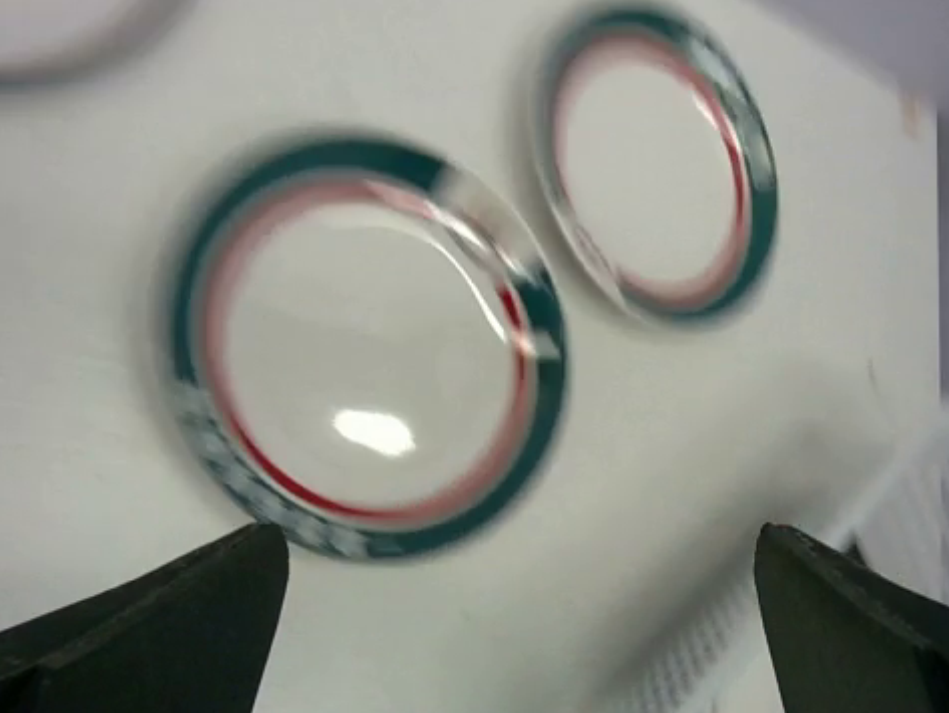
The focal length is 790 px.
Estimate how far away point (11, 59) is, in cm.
28.6
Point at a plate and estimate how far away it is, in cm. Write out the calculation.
Pixel: (368, 334)
Endpoints: (367, 133), (367, 557)
Size in pixels = 557 - 133 = 424 px
Physical size ≈ 19.4 cm
Depth = focal length * physical size / size in pixels = 790 * 19.4 / 424 = 36.1 cm
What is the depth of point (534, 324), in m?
0.414
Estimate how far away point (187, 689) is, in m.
0.110
